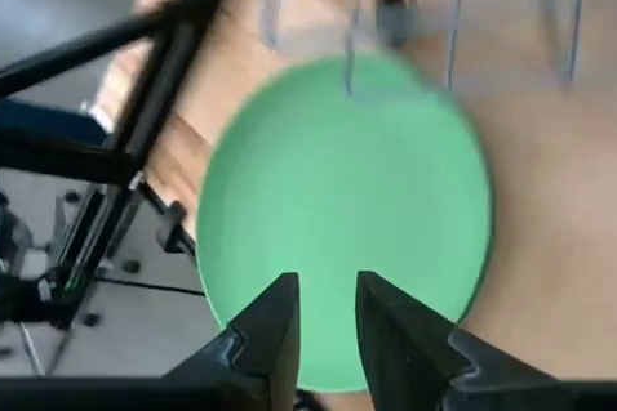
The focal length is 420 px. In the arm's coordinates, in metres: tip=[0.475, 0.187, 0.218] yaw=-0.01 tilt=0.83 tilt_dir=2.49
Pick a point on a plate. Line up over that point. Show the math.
Plate: at (345, 208)
Where the gripper would land: (521, 273)
Offset right in the picture ~ -0.127 m
Offset up in the picture ~ 0.052 m
Picture right, in the arm's axes = (cos(yaw), sin(yaw)) = (cos(-0.01), sin(-0.01)) = (1.000, -0.010)
Picture up, in the arm's axes = (-sin(yaw), cos(yaw)) = (0.010, 1.000)
Move = offset right * picture right + offset up * picture up = -0.127 * (1.000, -0.010) + 0.052 * (0.010, 1.000) = (-0.126, 0.053) m
Goal = tip + move = (0.475, 0.187) + (-0.126, 0.053) = (0.349, 0.240) m
Distance to move = sqrt((-0.126)**2 + 0.053**2) = 0.137 m
Lined up before the move (within 0.02 m)? 0.137 >= 0.02, so no
